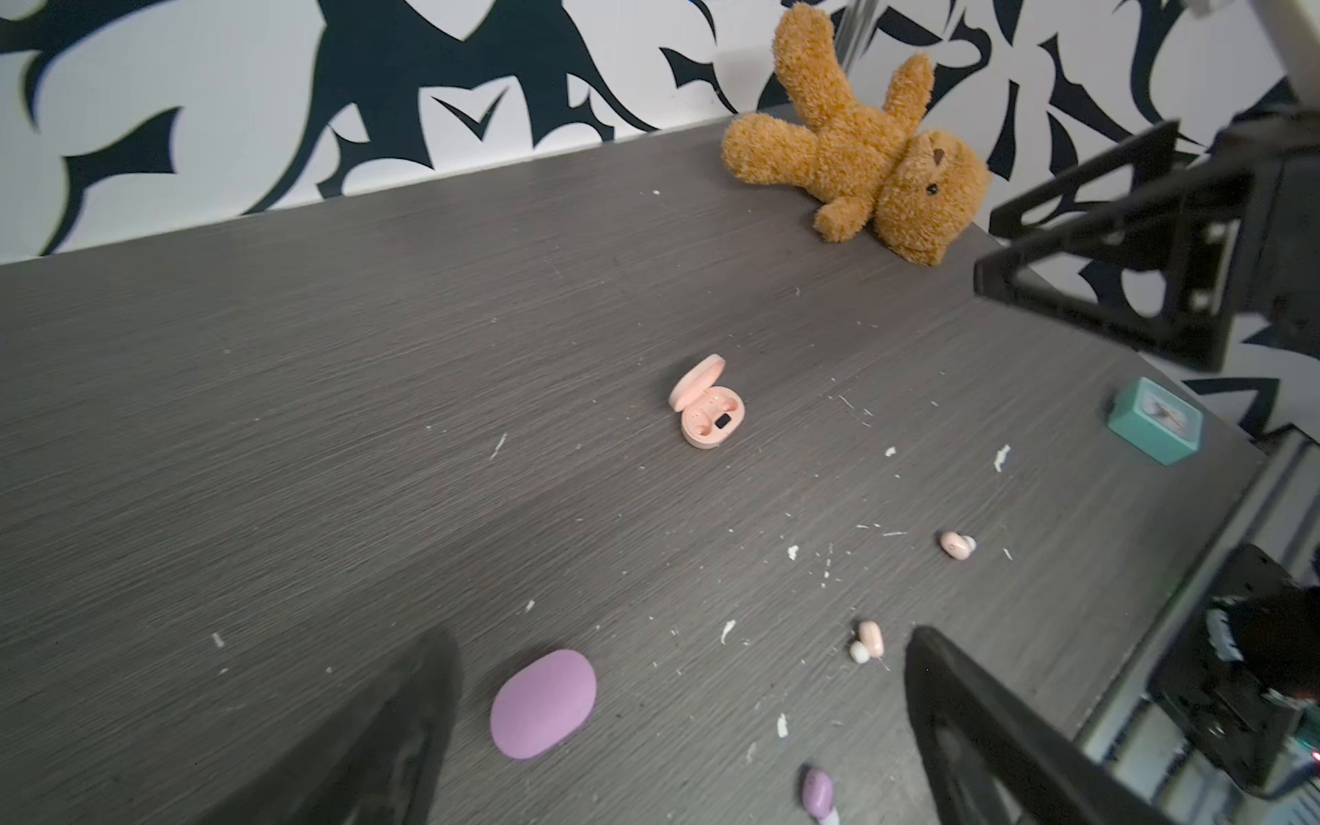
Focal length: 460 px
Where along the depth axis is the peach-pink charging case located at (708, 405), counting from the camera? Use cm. It's 39.2 centimetres away.
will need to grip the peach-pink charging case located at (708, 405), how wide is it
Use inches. Something like 2.0 inches.
